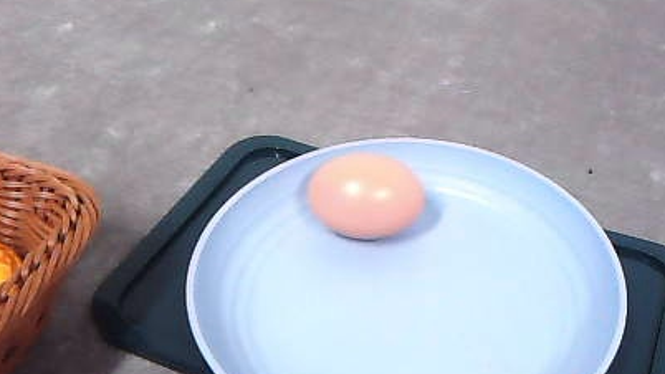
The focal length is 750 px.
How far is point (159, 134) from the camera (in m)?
0.46
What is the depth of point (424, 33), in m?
0.55
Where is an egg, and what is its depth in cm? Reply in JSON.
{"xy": [364, 196], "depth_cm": 36.1}
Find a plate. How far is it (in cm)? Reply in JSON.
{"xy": [475, 323], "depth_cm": 35.2}
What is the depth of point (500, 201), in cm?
39.9
